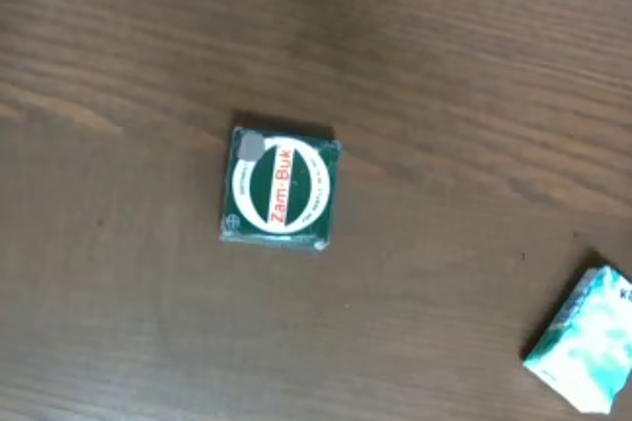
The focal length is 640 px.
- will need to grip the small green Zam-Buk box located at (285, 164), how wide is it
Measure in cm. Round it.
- 6 cm
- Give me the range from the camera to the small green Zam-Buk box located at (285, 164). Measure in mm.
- 363 mm
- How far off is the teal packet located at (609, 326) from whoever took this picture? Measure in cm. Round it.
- 37 cm
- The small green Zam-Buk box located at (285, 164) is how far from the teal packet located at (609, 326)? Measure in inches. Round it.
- 8 in
